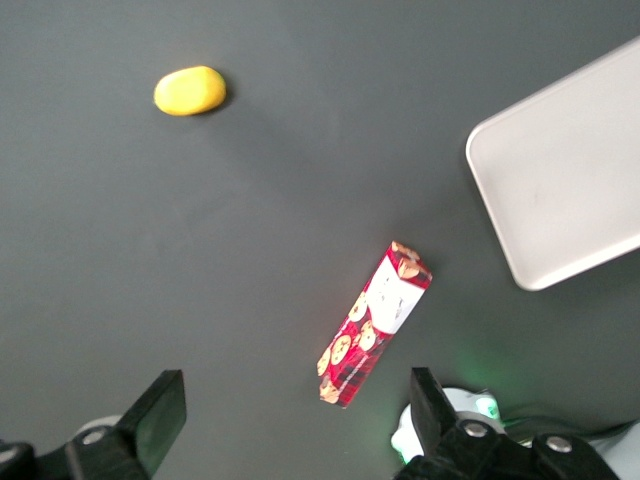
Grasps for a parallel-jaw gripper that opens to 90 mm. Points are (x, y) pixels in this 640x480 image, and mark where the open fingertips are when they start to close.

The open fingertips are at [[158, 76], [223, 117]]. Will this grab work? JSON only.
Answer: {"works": true}

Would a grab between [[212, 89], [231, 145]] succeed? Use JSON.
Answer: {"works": false, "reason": "finger_hits_object"}

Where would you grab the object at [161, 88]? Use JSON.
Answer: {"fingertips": [[182, 62], [205, 120]]}

